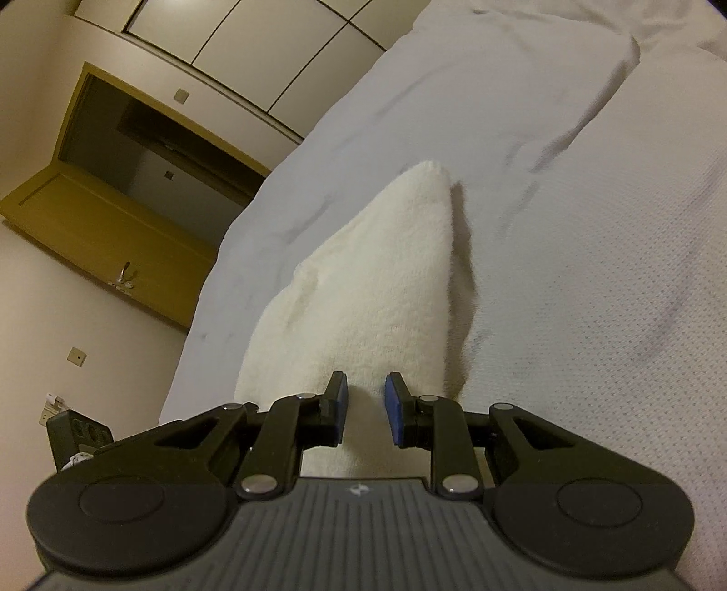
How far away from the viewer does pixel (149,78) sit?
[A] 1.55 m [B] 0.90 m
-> [A] 1.55 m
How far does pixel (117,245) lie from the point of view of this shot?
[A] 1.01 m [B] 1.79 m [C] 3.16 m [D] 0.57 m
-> [B] 1.79 m
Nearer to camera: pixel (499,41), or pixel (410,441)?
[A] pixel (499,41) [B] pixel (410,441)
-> [B] pixel (410,441)
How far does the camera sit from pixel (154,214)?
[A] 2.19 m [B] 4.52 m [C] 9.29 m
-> [A] 2.19 m
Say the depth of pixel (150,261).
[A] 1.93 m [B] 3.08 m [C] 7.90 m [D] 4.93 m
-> [A] 1.93 m
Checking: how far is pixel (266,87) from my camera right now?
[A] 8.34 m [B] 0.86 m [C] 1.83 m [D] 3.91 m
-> [C] 1.83 m
